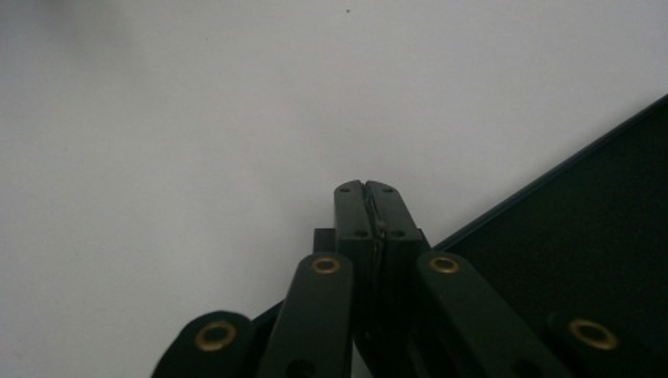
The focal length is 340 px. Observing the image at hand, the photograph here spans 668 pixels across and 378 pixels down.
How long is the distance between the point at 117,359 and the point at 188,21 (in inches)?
5.68

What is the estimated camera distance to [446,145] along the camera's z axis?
0.429 feet

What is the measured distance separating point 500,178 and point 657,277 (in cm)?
5.0

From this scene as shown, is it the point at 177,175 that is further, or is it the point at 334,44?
the point at 334,44

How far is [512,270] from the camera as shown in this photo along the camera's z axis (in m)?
0.095

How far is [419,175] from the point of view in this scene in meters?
0.125

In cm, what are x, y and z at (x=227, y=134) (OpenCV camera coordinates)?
(-4.1, -2.1, 13.3)

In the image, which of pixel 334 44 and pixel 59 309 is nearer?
pixel 59 309

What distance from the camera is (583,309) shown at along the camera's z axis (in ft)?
0.299

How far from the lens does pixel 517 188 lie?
12.3cm

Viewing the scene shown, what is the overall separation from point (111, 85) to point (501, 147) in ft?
0.529

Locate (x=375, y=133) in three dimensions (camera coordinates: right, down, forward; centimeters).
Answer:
(1.7, -2.2, 13.3)

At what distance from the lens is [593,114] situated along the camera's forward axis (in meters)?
0.139

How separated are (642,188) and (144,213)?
16.2 centimetres

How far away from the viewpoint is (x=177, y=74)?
0.481 ft

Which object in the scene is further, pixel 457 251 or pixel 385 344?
pixel 457 251

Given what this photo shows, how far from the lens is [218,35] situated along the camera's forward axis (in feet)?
0.517
